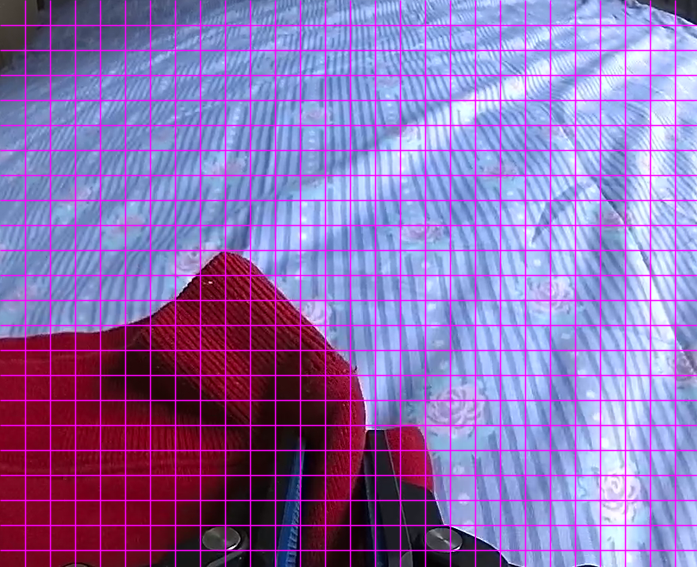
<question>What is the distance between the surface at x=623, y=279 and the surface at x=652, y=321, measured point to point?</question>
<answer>1.0 inches.</answer>
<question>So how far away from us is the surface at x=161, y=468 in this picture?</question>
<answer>4.8 inches.</answer>
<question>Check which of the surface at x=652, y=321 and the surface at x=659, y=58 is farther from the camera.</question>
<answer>The surface at x=659, y=58.</answer>
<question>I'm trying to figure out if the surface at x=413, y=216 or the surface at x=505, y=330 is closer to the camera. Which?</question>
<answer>The surface at x=505, y=330.</answer>
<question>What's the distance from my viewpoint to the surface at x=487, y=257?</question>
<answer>8.1 inches.</answer>
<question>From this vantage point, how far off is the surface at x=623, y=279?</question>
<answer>7.6 inches.</answer>
